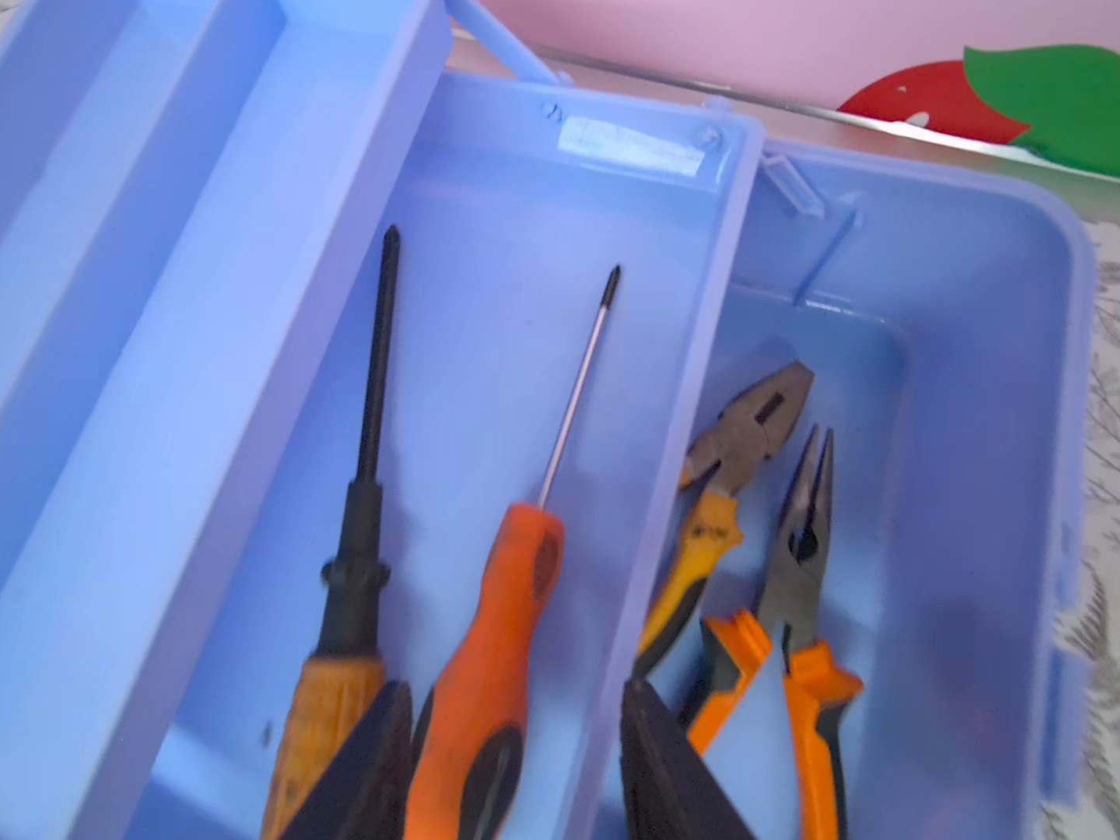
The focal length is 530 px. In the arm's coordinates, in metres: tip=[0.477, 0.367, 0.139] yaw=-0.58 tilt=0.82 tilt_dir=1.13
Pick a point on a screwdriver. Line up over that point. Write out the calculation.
Screwdriver: at (469, 730)
Where the gripper would land: (527, 691)
Offset right in the image ≈ -0.012 m
Offset up in the image ≈ -0.007 m
Image right, in the arm's axes = (cos(yaw), sin(yaw)) = (cos(-0.58), sin(-0.58)) = (0.836, -0.548)
Image up, in the arm's axes = (-sin(yaw), cos(yaw)) = (0.548, 0.836)
Move = offset right · image right + offset up · image up = -0.012 · (0.836, -0.548) + (-0.007) · (0.548, 0.836) = (-0.014, 0.001) m
Target = tip + move = (0.477, 0.367) + (-0.014, 0.001) = (0.463, 0.368) m
Distance to move = √((-0.014)² + 0.001²) = 0.014 m
Lined up already (within 0.02 m)? 0.014 < 0.02, so yes
